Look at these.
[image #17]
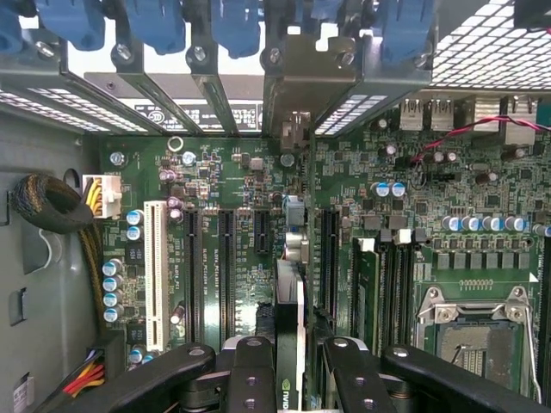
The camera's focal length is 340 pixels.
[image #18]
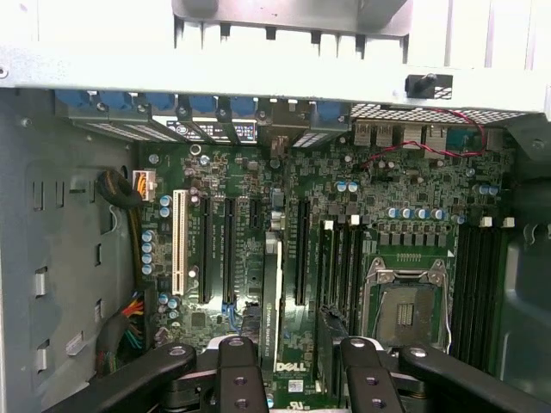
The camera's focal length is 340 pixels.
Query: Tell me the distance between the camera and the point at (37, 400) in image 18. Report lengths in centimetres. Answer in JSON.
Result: {"estimate_cm": 16.6}
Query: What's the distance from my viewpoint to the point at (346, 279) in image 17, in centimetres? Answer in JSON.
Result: {"estimate_cm": 20.8}
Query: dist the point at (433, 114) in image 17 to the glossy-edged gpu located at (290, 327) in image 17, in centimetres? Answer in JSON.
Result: {"estimate_cm": 14.2}
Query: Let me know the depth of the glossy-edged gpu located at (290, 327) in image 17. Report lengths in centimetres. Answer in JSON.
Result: {"estimate_cm": 13.1}
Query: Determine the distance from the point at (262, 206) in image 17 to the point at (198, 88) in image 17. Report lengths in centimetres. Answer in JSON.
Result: {"estimate_cm": 10.5}
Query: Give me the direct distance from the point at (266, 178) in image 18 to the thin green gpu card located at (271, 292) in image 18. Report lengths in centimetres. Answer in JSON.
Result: {"estimate_cm": 10.4}
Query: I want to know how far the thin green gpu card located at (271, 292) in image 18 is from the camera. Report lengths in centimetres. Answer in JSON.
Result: {"estimate_cm": 22.1}
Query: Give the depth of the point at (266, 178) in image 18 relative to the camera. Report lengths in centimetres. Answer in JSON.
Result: {"estimate_cm": 28.6}
